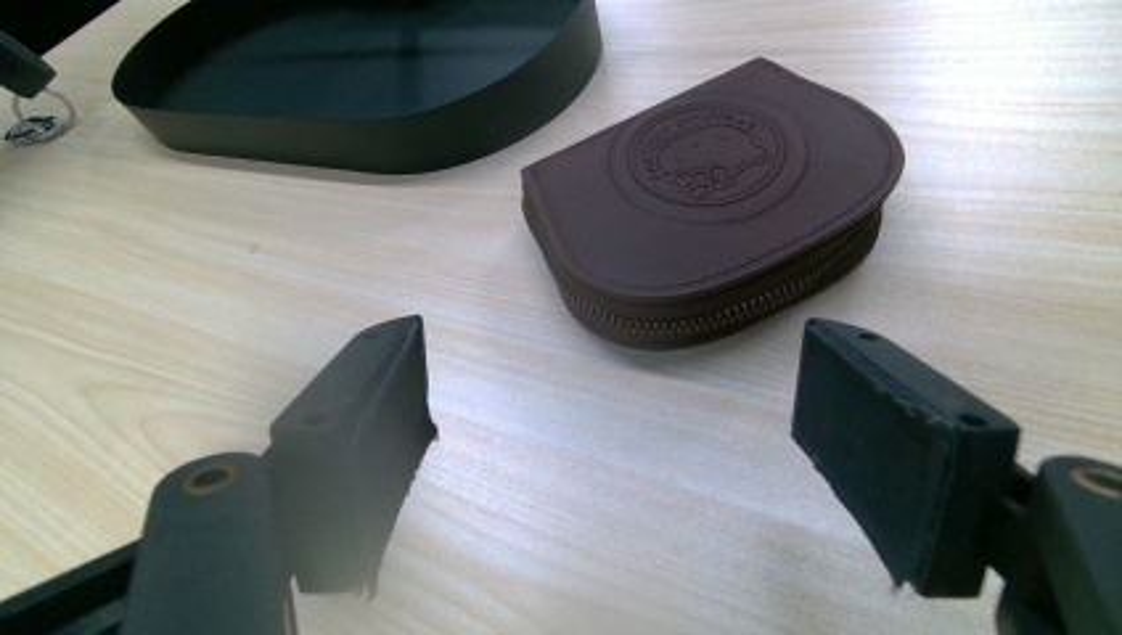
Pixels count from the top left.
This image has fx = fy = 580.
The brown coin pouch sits sixteen centimetres from the camera.
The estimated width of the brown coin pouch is eleven centimetres.
